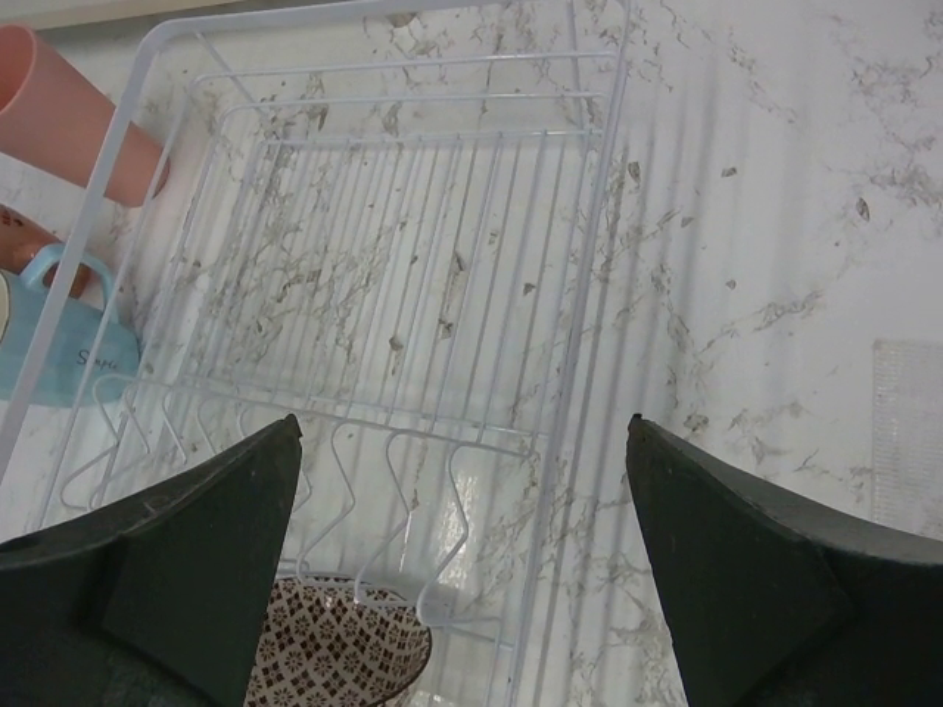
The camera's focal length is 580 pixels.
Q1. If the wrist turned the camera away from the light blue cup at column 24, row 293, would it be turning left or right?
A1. Right.

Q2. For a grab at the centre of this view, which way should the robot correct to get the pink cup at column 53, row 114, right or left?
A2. Left.

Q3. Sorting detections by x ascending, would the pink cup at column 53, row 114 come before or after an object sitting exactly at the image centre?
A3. Before.

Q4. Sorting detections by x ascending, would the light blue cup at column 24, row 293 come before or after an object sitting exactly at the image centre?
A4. Before.

